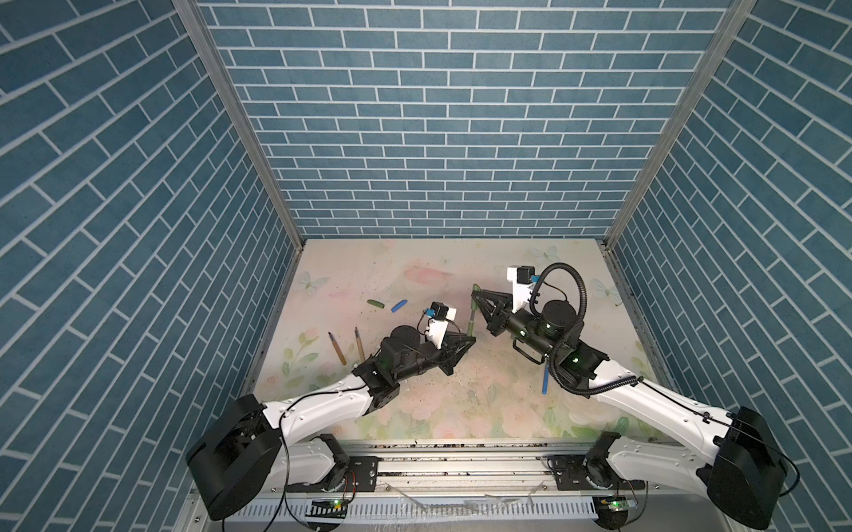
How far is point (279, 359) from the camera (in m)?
0.94
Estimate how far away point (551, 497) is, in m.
0.73
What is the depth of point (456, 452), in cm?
78.3
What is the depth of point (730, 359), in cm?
75.8
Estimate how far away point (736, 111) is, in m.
0.75
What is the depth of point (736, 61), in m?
0.75
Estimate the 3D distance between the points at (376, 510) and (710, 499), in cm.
61.3
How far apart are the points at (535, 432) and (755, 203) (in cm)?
70.8
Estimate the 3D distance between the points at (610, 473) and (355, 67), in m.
1.08
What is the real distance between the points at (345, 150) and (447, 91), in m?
0.35
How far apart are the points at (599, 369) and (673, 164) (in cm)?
72.7
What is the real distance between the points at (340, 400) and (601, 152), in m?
0.98
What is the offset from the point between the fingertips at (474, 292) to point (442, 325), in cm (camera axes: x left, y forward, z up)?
6.9, -4.2, -6.4
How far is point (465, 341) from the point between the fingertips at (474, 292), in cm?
11.1
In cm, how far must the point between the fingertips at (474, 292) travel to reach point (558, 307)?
19.9
